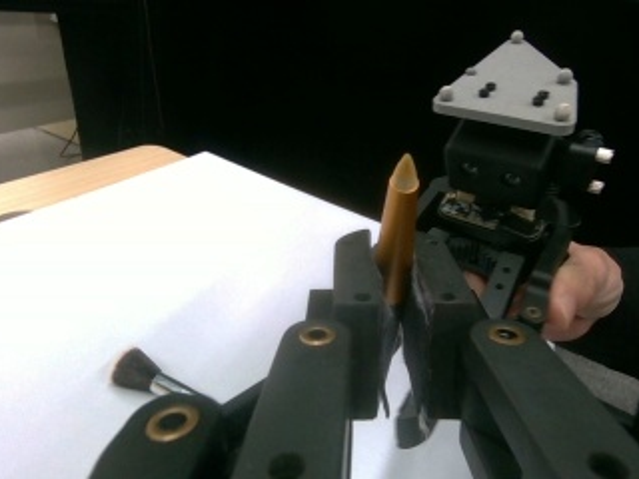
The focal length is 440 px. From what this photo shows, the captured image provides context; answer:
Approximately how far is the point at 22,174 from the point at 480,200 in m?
2.02

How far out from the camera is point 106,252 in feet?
1.33

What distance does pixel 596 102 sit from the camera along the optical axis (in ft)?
2.71

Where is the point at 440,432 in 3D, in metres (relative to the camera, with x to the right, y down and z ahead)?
(0.085, 0.136, 0.298)

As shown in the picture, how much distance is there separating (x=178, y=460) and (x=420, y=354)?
4.9cm

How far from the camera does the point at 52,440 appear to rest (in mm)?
254

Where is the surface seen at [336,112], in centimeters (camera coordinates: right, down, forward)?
(4.5, -32.3, 110.4)

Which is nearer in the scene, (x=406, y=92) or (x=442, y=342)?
(x=442, y=342)

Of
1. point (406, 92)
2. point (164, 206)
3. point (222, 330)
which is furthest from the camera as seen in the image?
point (406, 92)

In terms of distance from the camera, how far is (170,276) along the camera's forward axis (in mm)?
392

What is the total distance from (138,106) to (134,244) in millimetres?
1171

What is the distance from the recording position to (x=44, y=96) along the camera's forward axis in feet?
5.32

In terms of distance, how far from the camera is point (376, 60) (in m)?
1.00

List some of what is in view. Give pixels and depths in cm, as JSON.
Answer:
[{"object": "small brush", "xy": [136, 372], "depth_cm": 28.6}, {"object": "slim stick", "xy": [398, 234], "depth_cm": 9.0}]

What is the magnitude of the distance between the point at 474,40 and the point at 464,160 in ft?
2.69

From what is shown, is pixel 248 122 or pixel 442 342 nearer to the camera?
pixel 442 342

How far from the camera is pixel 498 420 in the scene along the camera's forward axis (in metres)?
0.06

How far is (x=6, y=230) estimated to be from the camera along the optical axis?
40.8 centimetres
